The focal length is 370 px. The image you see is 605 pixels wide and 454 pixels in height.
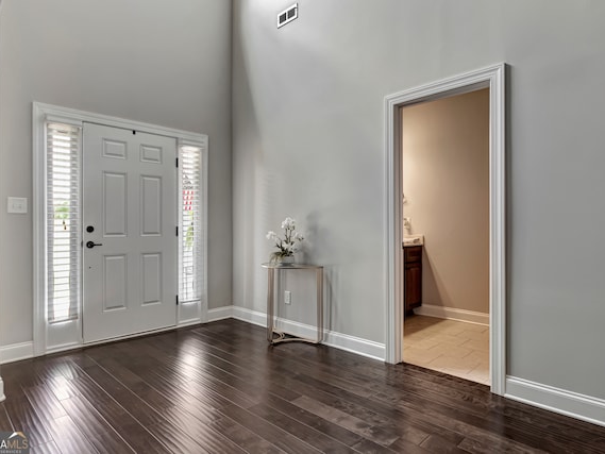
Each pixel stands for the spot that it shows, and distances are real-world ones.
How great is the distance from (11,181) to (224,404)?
2625 mm

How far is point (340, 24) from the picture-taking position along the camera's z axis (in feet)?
11.5

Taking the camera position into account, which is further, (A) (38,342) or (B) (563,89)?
(A) (38,342)

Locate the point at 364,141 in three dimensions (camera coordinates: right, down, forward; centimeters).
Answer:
(55, -75, 331)

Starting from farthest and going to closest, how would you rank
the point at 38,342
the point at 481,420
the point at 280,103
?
the point at 280,103 > the point at 38,342 > the point at 481,420

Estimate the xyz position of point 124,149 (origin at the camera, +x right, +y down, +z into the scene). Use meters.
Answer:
(-1.82, -0.80, 3.83)

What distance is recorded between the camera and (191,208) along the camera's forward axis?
4.40 meters

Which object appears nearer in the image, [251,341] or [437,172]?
[251,341]

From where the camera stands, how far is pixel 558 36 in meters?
2.30

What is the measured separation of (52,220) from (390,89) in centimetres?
322

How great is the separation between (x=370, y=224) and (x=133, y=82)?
2890 millimetres

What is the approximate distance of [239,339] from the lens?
12.5 ft

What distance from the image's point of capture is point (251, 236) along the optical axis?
451 cm

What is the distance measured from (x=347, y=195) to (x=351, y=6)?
1714 millimetres

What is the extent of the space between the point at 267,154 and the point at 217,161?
75 cm

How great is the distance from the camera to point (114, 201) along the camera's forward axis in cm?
375

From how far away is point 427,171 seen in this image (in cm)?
483

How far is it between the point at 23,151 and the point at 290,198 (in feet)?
8.01

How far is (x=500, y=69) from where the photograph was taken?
2496 millimetres

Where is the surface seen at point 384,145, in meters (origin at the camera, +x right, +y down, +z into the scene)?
(0.69, -0.69, 3.14)

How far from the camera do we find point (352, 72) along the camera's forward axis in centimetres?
340

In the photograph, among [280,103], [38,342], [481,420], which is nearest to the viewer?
[481,420]
